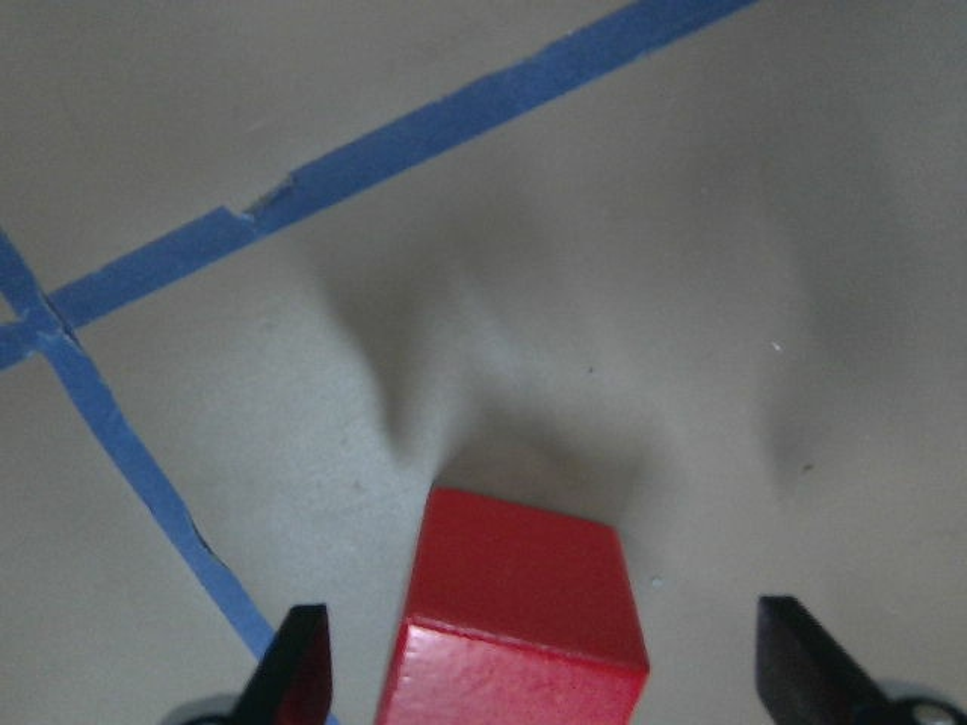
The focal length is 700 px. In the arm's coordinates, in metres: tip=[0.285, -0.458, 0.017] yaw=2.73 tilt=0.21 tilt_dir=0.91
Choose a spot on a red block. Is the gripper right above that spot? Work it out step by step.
Red block: at (522, 633)
Going straight down, the gripper lands at: (538, 615)
Gap right in the picture ≈ -0.003 m
Gap up in the picture ≈ 0.010 m (measured parallel to the ground, though from here the point appears below the landing spot)
Picture right, in the arm's axes = (cos(yaw), sin(yaw)) = (cos(2.73), sin(2.73)) = (-0.916, 0.400)
Picture up, in the arm's axes = (-sin(yaw), cos(yaw)) = (-0.400, -0.916)
Move = gap right × picture right + gap up × picture up = -0.003 × (-0.916, 0.400) + 0.010 × (-0.400, -0.916) = (-0.001, -0.010) m
Goal = tip + move = (0.285, -0.458) + (-0.001, -0.010) = (0.284, -0.468) m
Length of the move = √((-0.001)² + (-0.010)²) = 0.010 m
Lined up (within 0.02 m)? 0.010 < 0.02, so yes
